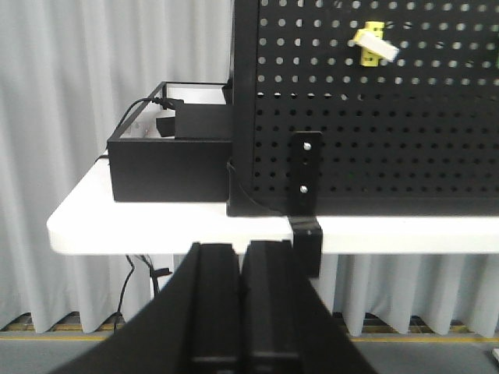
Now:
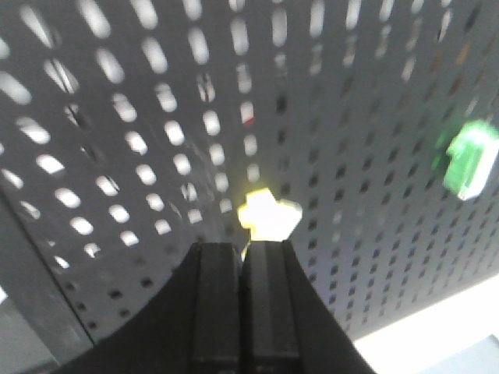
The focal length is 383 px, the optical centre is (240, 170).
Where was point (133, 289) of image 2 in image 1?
[287, 63]
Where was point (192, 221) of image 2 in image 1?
[332, 25]
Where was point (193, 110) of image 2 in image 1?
out of view
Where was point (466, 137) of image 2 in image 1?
out of view
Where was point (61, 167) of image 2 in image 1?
out of view
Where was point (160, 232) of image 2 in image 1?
[314, 25]
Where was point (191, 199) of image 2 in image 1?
[337, 8]
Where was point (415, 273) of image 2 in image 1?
[471, 153]
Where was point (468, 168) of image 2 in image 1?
out of view
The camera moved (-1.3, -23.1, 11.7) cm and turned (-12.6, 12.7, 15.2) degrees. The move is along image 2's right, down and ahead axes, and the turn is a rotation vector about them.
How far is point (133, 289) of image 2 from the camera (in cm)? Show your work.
Same point in image 1: (287, 63)
Lens distortion: small
Without the rotation = (287, 63) rotated by (12.6, -12.7, -15.2) degrees = (158, -34)
Parallax in y = -34 - 289 = -323 px
Pixels from centre = -34 - 170 = -204 px
Depth = (focal length × move down - pixels from centre × move ahead) / parallax = (383 × (-23.1) - (-204) × 11.7) / (-323) = (-8847.3 - (-2386.8)) / (-323) = -6460.5 / (-323) = 20.0 cm
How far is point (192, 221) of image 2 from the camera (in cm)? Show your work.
Same point in image 1: (332, 25)
Lens distortion: small
Without the rotation = (332, 25) rotated by (12.6, -12.7, -15.2) degrees = (195, -88)
Parallax in y = -88 - 221 = -309 px
Pixels from centre = -88 - 170 = -258 px
Depth = (focal length × move down - pixels from centre × move ahead) / parallax = (383 × (-23.1) - (-258) × 11.7) / (-309) = (-8847.3 - (-3018.6)) / (-309) = -5828.7 / (-309) = 18.9 cm
